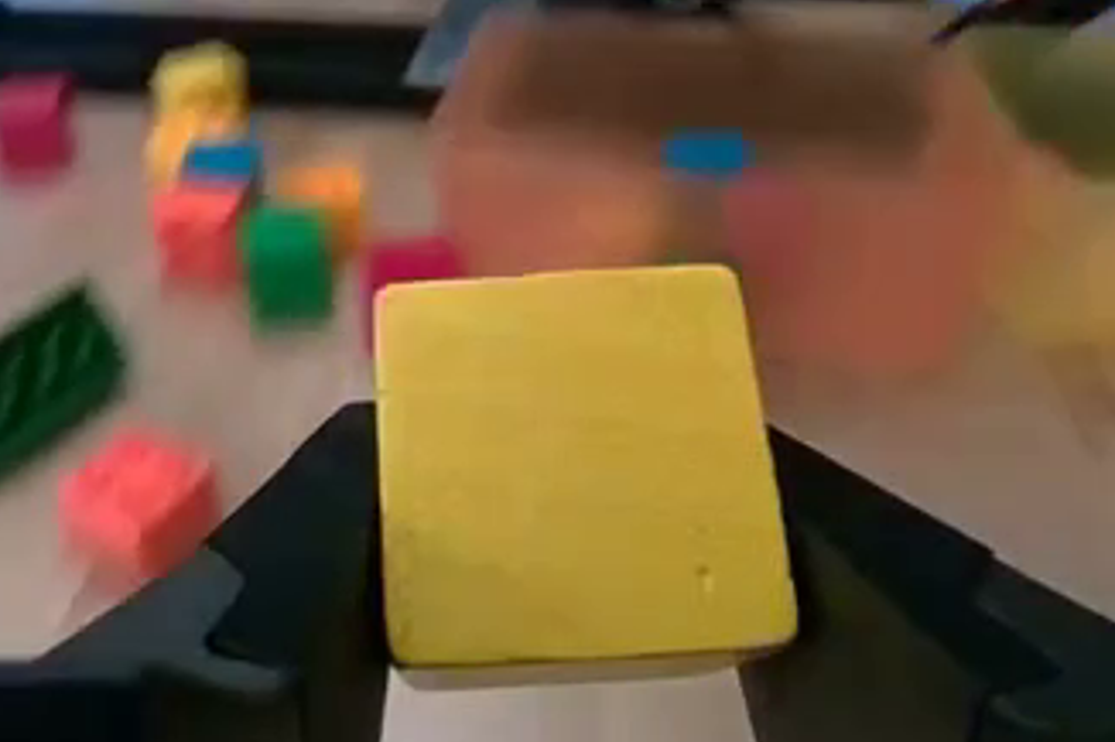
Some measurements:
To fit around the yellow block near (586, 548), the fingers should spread 2.8 cm.
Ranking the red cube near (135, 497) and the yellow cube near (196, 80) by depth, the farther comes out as the yellow cube.
